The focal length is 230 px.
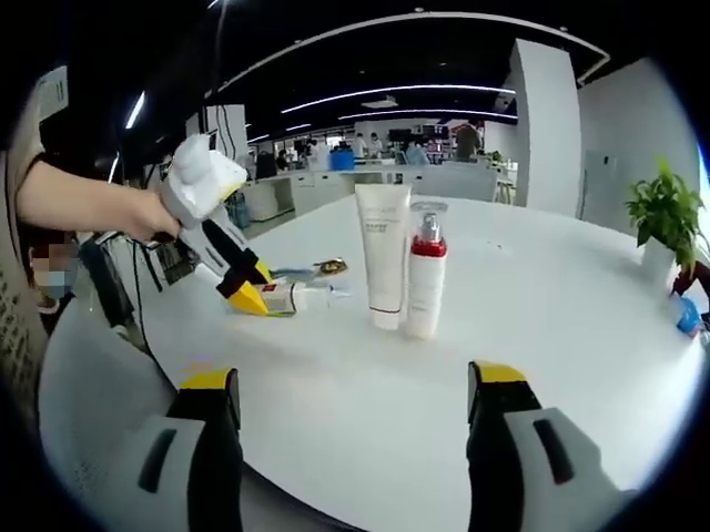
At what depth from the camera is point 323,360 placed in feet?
0.865

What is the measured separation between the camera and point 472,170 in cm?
106.9

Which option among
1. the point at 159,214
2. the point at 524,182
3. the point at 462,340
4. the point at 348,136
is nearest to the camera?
the point at 159,214

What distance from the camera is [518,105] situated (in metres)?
1.735

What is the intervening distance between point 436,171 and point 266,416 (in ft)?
4.407

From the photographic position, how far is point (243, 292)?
0.726ft

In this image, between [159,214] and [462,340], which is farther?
[462,340]

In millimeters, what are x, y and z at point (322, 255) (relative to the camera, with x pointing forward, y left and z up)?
(537, 72, 22)

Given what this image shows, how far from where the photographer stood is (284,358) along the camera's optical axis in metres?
0.269

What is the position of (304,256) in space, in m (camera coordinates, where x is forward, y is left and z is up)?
(0.540, 0.115, 0.020)

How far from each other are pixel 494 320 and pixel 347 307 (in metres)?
0.223

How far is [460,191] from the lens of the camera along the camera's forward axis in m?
1.112

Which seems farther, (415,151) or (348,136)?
(348,136)

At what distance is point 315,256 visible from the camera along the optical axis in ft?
1.756

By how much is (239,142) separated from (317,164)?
202.6 cm

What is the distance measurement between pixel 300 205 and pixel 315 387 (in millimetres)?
3061

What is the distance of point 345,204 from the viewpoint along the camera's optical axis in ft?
3.314
